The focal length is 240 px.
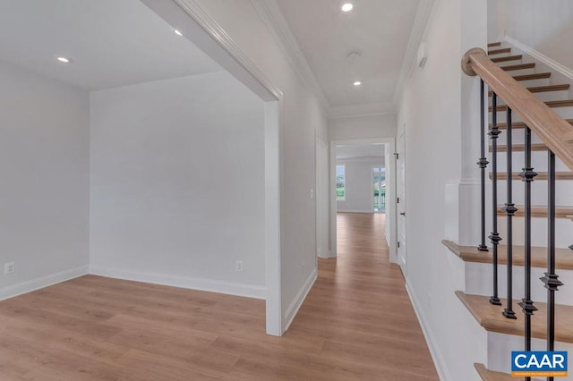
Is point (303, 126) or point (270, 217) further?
point (303, 126)

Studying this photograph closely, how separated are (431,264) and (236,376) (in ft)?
5.61

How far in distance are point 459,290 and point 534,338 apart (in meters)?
0.36

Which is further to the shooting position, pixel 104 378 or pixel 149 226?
pixel 149 226

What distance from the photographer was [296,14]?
6.71 ft

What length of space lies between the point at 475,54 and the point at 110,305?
382cm

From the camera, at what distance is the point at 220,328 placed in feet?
7.47

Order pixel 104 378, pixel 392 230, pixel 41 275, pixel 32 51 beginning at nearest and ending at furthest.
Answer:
pixel 104 378
pixel 32 51
pixel 41 275
pixel 392 230

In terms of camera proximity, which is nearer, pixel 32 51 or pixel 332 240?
pixel 32 51

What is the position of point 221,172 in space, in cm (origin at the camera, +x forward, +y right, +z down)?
(305, -81, -23)

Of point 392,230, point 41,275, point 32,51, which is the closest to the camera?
point 32,51

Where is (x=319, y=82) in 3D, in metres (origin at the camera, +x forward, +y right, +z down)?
(3.41, 0.46, -1.51)

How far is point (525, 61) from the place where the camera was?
2.55m

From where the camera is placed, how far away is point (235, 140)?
299 cm

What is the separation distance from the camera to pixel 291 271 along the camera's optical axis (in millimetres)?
2488

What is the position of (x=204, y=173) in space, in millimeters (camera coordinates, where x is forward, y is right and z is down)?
(3111, -1046, -211)

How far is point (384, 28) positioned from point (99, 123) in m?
3.99

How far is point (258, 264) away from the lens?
9.60 feet

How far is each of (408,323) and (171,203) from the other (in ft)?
10.1

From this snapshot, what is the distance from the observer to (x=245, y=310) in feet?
8.56

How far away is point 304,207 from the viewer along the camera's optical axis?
3090mm

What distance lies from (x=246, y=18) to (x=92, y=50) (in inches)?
81.8

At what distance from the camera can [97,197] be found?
367cm
